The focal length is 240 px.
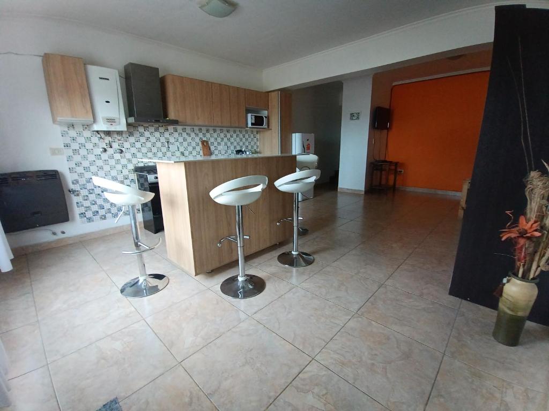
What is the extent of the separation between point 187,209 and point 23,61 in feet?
9.44

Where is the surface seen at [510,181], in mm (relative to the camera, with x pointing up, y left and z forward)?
(171, -1651, 1689)

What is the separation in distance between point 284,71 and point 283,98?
0.51 meters

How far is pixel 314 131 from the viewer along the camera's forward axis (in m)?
7.14

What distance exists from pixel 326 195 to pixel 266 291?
436 cm

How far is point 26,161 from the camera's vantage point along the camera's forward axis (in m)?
2.95

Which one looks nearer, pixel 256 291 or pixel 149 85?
pixel 256 291

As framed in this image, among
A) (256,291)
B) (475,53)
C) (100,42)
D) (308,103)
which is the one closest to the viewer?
(256,291)

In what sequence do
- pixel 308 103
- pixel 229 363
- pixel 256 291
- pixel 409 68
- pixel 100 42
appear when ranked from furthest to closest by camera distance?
1. pixel 308 103
2. pixel 409 68
3. pixel 100 42
4. pixel 256 291
5. pixel 229 363

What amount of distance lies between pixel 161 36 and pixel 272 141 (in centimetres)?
266

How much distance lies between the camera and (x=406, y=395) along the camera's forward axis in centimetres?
123

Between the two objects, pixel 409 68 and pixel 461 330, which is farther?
pixel 409 68

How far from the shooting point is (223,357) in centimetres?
148

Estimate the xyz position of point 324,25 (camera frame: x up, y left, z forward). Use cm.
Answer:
(246, -68, 329)

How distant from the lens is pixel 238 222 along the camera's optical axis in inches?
81.5

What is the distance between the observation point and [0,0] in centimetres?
246

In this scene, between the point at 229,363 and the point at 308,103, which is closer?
the point at 229,363

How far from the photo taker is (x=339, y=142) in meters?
8.11

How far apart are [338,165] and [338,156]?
316mm

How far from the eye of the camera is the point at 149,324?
5.82 feet

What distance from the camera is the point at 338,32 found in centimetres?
348

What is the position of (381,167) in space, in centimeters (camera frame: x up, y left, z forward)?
(102, -289, 652)

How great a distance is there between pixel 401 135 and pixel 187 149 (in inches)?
223
